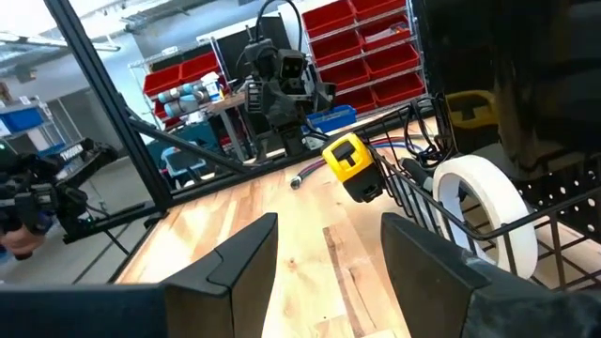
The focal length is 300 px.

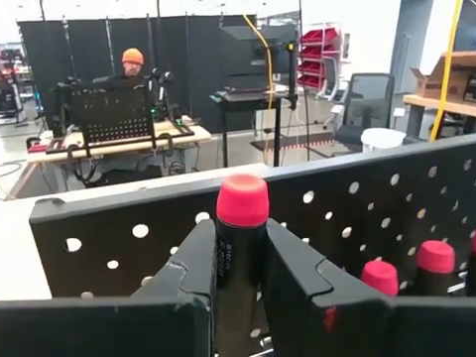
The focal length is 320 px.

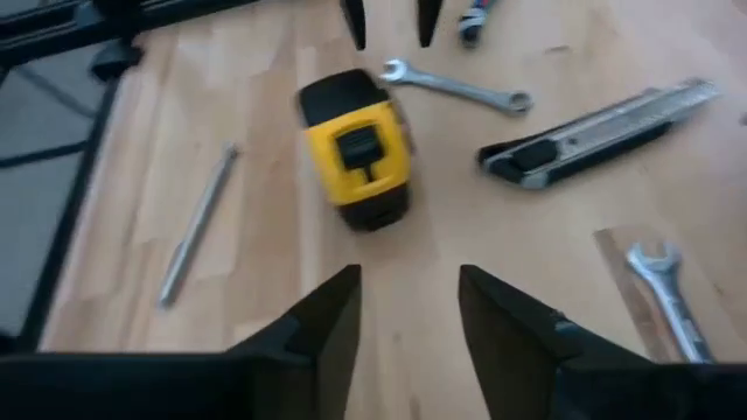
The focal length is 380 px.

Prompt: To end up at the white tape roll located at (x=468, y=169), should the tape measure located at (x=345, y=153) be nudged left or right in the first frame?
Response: Right.

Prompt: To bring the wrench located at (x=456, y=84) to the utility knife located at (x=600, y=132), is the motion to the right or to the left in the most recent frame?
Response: Right.

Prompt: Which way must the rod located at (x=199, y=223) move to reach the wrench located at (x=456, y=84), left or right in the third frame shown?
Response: Right.

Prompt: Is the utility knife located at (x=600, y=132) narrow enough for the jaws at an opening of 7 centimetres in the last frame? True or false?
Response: True.

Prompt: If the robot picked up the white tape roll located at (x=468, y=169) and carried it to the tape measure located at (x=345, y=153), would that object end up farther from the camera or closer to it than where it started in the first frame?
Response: Farther.

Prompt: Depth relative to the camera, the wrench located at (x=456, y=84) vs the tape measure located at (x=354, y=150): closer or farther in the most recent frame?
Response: Farther.

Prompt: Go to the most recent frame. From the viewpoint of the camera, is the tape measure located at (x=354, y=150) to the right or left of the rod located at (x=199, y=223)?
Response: Right.

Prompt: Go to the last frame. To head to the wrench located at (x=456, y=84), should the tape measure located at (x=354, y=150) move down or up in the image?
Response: Up.

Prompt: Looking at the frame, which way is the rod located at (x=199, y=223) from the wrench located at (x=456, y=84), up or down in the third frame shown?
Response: Down.

